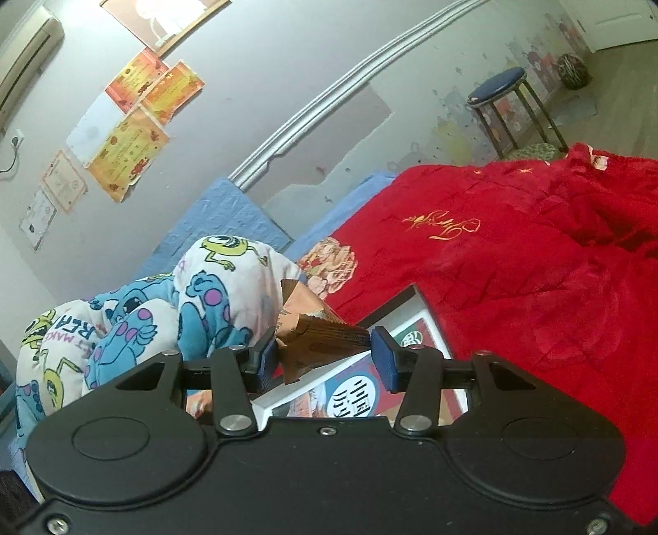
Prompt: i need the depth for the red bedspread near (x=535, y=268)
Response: ~10.1 inches

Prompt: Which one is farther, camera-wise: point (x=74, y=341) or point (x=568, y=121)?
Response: point (x=568, y=121)

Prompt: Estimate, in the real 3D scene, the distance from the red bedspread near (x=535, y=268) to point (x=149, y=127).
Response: ~54.5 inches

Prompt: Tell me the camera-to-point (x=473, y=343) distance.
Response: ~10.7 inches

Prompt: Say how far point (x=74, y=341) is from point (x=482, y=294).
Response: ~31.3 inches

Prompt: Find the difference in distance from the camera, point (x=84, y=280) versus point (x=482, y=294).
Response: ~33.6 inches

